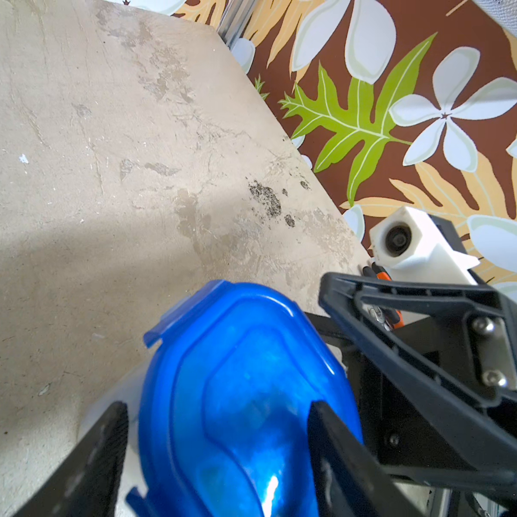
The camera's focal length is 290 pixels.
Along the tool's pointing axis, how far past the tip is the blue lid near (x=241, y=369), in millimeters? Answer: 7 mm
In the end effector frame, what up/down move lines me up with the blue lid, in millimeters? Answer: up 14 mm
